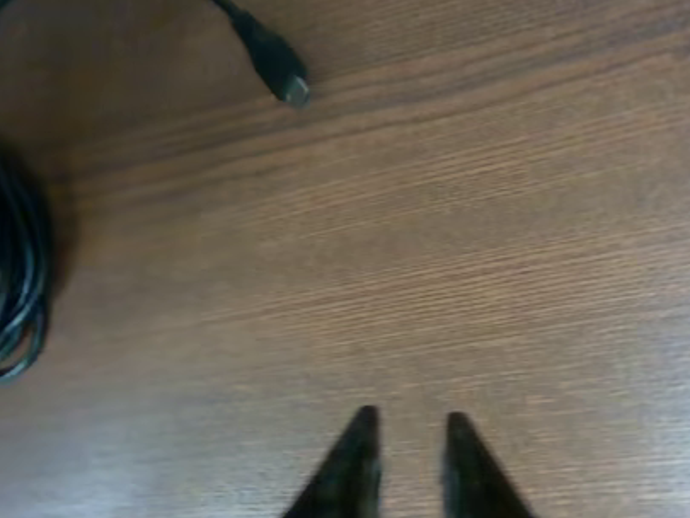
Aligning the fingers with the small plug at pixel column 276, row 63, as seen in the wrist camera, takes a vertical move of 41 millimeters up.
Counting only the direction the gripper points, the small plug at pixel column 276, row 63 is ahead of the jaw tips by 193 millimeters.
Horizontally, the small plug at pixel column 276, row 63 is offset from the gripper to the left.
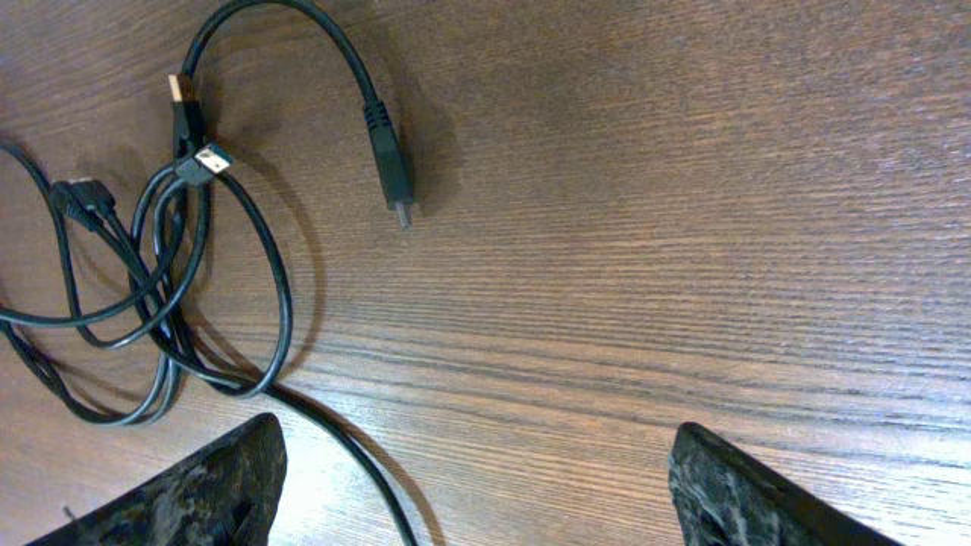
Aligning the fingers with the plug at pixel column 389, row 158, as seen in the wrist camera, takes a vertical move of 30 millimeters up.
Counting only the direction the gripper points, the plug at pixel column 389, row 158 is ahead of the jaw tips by 127 millimeters.
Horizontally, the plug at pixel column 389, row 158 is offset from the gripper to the left.
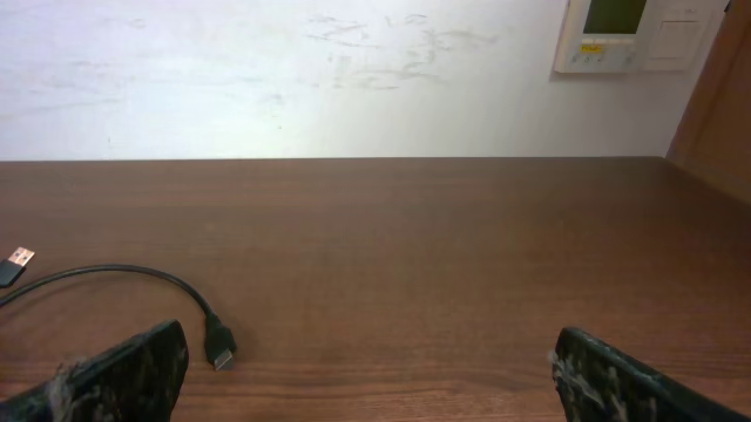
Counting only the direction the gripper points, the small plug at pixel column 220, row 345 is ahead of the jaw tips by 145 millimeters.
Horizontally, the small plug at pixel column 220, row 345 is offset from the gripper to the left.
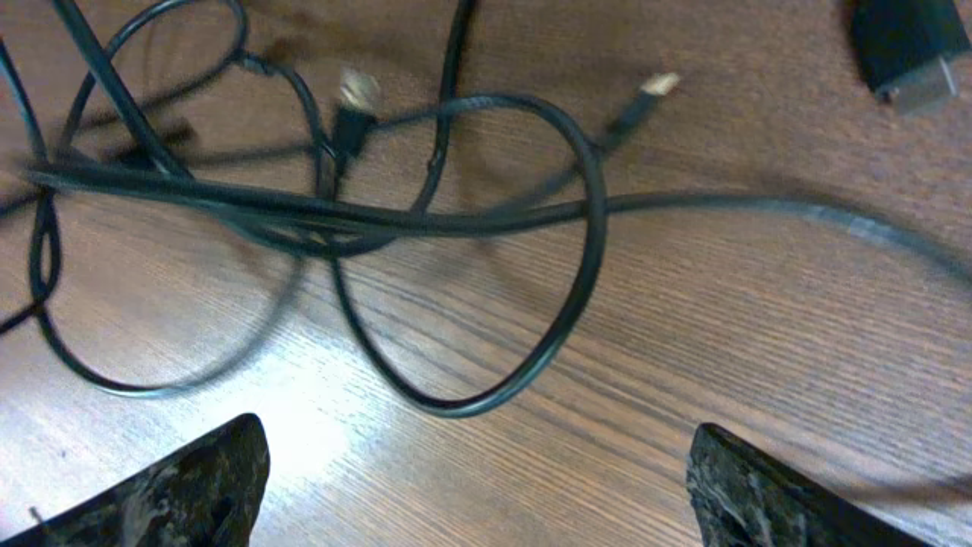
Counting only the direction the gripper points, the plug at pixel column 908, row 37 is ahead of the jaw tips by 78 millimeters.
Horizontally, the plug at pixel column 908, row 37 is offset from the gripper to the right.
